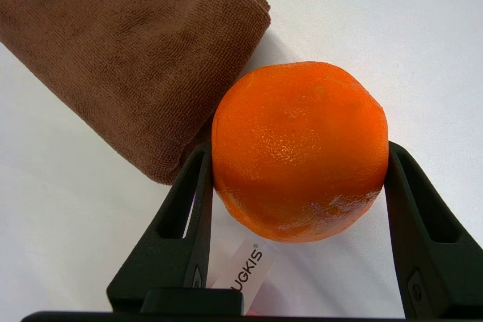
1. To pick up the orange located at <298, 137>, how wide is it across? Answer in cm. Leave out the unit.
6.7
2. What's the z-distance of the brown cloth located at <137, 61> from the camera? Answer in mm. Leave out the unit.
133
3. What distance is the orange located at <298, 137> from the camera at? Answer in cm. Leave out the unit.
9.6
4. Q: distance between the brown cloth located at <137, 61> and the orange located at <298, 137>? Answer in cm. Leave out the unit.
8.9
